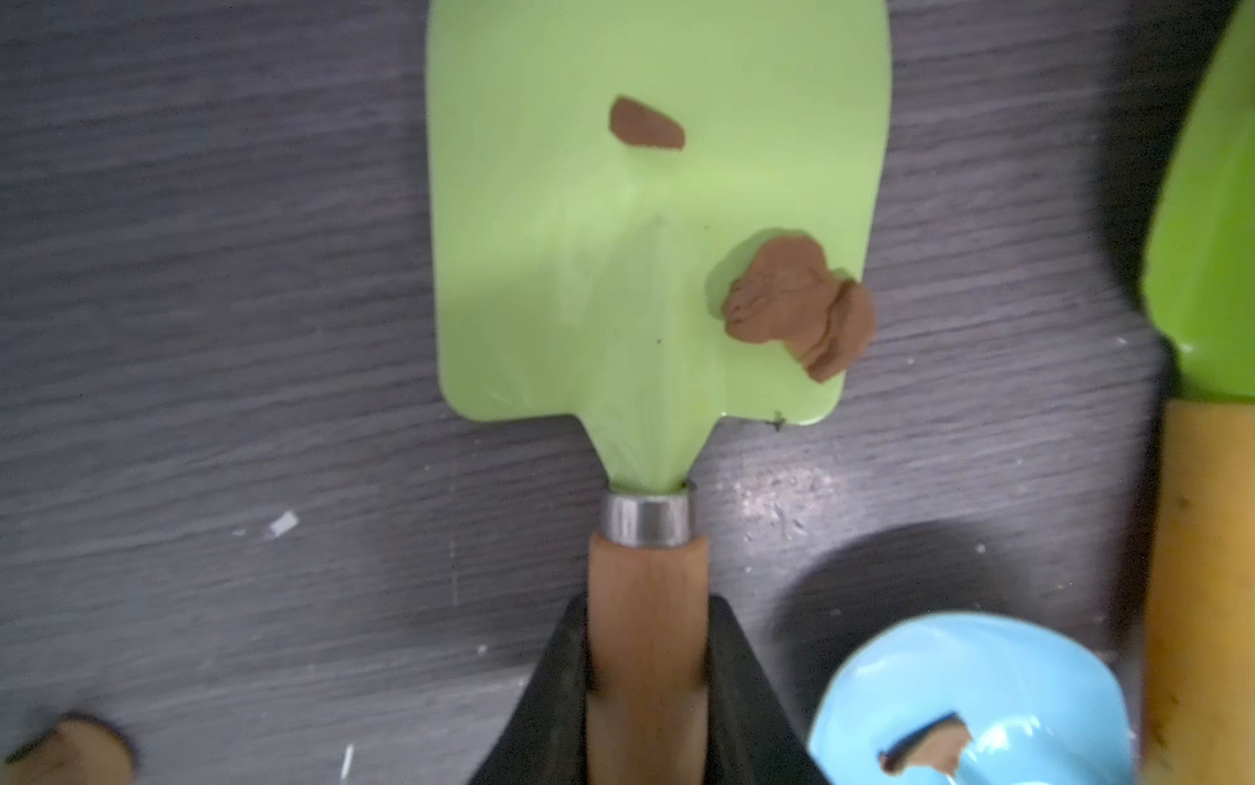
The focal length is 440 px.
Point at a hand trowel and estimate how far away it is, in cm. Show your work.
Pixel: (590, 238)
Endpoints: (443, 392), (839, 392)
Size in the image = 839 − 443 = 396 px
Physical size ≈ 7.3 cm
Depth = focal length × physical size ÷ size in the image = 440 × 7.3 ÷ 396 = 8.1 cm
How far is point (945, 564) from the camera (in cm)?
9.7
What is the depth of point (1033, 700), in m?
0.091
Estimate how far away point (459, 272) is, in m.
0.073
